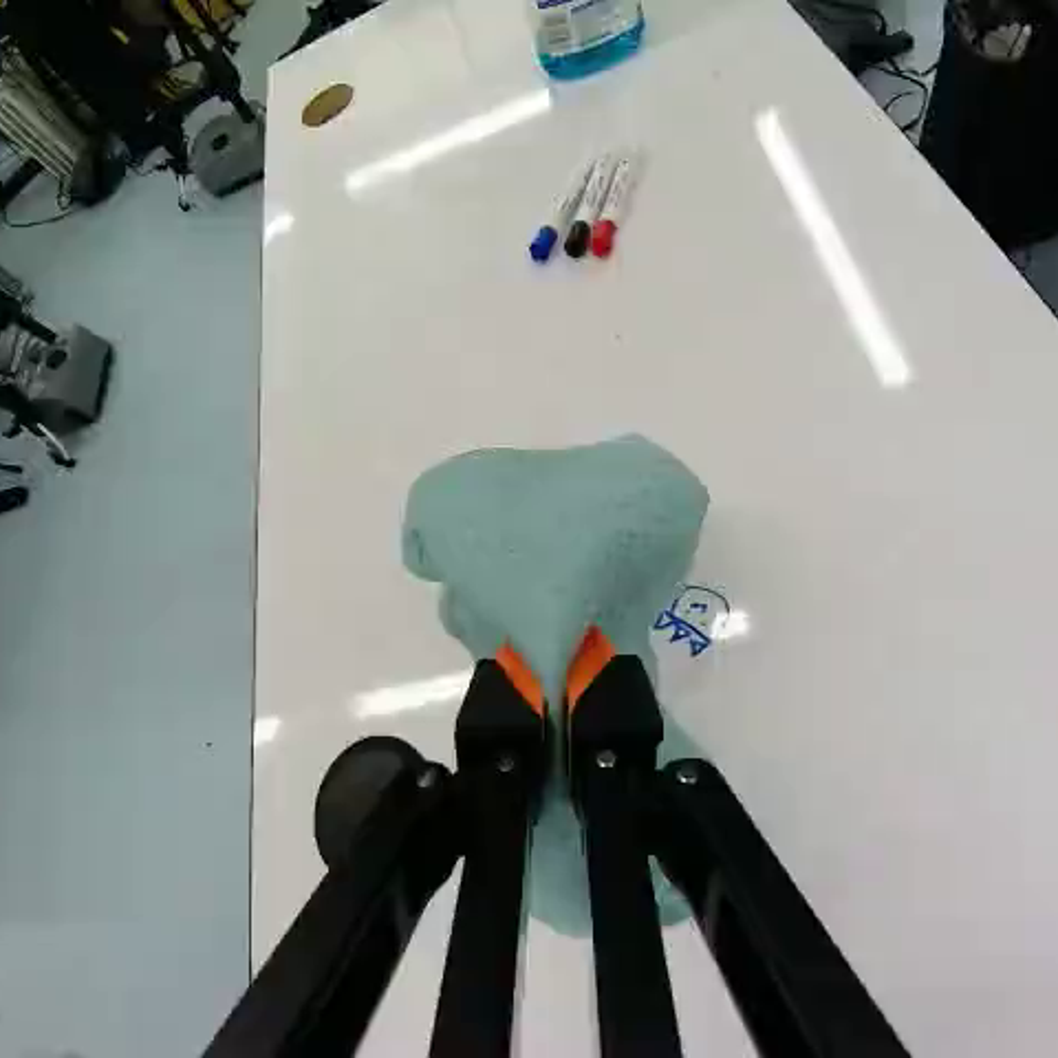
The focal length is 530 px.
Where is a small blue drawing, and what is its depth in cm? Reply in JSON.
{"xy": [695, 616], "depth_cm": 32.7}
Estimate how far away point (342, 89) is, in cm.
68.3
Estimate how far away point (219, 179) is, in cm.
210.1
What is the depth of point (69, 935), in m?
1.229
